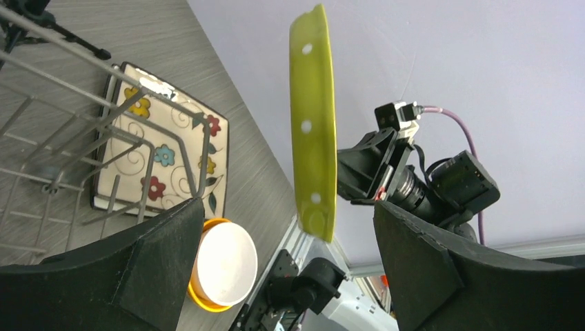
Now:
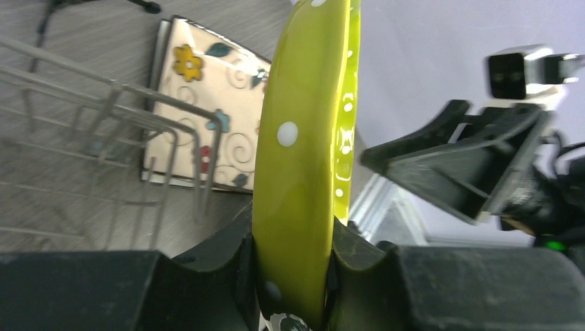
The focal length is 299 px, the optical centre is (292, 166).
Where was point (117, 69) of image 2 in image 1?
[67, 104]
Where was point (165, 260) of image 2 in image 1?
on the gripper
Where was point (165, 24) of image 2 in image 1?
[116, 68]
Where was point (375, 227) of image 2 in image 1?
[305, 255]
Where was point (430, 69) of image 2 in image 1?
[336, 116]
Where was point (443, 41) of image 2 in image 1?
[343, 95]
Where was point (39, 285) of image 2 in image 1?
on the gripper
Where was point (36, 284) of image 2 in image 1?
on the gripper
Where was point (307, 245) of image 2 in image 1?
moved
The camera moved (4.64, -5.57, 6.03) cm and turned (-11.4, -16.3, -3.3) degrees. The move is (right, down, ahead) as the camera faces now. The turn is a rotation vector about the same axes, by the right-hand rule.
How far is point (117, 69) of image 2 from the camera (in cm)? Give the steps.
Same point in image 1: (67, 104)
Lens distortion: small
Without the rotation = (67, 104) rotated by (11.4, 16.3, 3.3) degrees = (175, 43)
Parallax in x = 175 - 117 = 58 px
Pixels from centre = 175 - 292 = -117 px
Depth = (focal length * move right - pixels from centre * move ahead) / parallax = (299 * 4.64 - (-117) * 6.03) / 58 = (1387.36 - (-705.51)) / 58 = 2092.87 / 58 = 36.1 cm
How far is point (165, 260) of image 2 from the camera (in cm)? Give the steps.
Same point in image 1: it moves with the camera, so can't triangulate
Estimated depth ~ 3.9 cm
